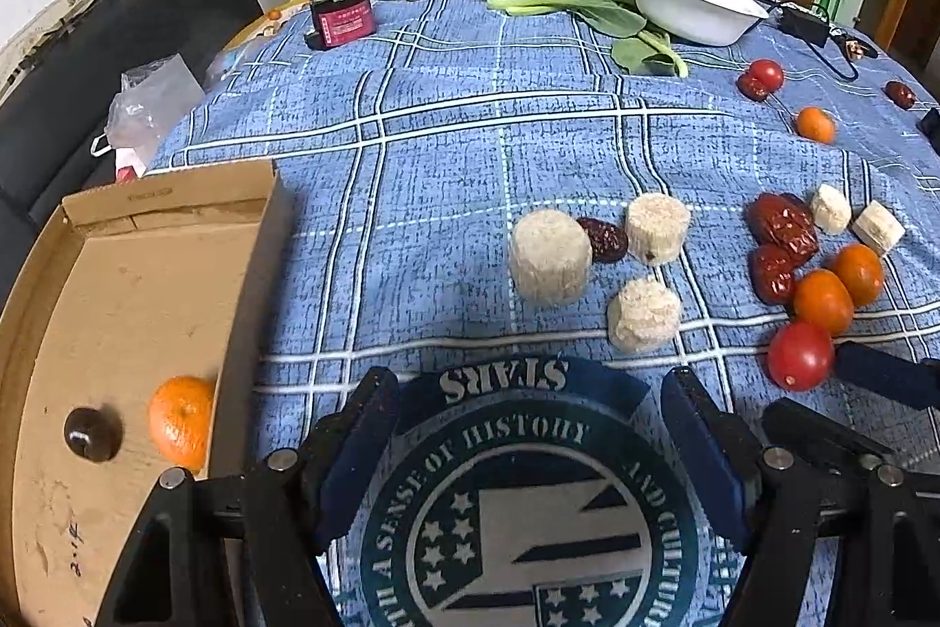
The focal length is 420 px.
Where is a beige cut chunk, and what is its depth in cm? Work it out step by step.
Pixel: (550, 246)
Endpoints: (550, 210), (550, 304)
Apparent span = 304 - 210 = 94 px
True span ≈ 3.8 cm
Depth = focal length × true span / apparent span = 420 × 3.8 / 94 = 17.0 cm
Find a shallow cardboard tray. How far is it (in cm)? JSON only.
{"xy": [168, 268], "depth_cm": 17.0}
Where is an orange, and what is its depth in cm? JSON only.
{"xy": [820, 299], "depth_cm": 15.6}
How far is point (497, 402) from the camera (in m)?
0.15
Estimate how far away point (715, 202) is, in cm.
21.8
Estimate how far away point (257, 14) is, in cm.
89.3
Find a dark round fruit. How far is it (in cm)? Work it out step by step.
Pixel: (607, 237)
Endpoints: (598, 219), (615, 262)
Apparent span = √((615 - 598)² + (262 - 219)²) = 46 px
True span ≈ 2.0 cm
Depth = focal length × true span / apparent span = 420 × 2.0 / 46 = 18.3 cm
